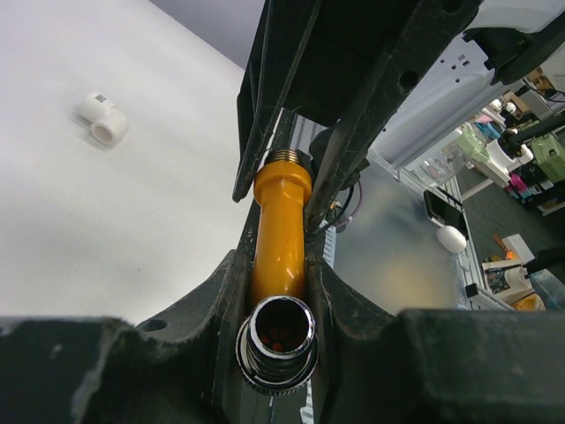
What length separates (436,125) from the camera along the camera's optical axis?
0.779 m

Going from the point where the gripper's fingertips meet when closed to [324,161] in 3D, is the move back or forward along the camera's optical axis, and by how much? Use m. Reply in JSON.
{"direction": "forward", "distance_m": 0.026}

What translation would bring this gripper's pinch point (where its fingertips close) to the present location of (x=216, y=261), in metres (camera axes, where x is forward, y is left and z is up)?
(0.297, 0.082, -0.043)

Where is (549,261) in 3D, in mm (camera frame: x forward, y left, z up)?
(2937, -2282, -410)

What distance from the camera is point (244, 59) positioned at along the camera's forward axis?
0.762 metres

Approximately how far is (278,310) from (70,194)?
36.7cm

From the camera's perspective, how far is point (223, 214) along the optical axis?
49.2 cm

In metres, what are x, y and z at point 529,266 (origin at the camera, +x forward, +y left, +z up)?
(2.957, -2.122, -0.450)

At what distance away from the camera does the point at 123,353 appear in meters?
0.033

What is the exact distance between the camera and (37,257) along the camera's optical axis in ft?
1.083

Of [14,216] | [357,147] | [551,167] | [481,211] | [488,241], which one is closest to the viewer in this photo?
[357,147]

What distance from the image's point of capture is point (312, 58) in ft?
0.570

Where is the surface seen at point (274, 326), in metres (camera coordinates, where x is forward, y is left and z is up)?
(0.103, 0.003, -0.033)

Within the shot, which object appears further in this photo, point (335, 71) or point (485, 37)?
point (485, 37)

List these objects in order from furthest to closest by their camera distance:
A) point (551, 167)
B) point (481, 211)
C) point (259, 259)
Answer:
1. point (551, 167)
2. point (481, 211)
3. point (259, 259)

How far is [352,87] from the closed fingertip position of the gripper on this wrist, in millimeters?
99

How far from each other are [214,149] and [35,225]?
0.897 ft

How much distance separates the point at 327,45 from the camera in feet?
0.546

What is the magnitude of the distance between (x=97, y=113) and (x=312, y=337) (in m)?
0.434

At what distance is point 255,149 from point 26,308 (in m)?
0.287

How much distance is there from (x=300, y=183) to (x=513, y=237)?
13.872 feet

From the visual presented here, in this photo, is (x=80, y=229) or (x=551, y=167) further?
(x=551, y=167)

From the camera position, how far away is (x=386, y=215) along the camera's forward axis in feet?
2.451

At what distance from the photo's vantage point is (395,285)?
636mm

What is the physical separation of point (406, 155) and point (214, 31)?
529 mm

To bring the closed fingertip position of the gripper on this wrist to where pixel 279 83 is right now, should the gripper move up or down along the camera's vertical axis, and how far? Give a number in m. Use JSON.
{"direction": "up", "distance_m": 0.074}

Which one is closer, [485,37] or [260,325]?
[260,325]
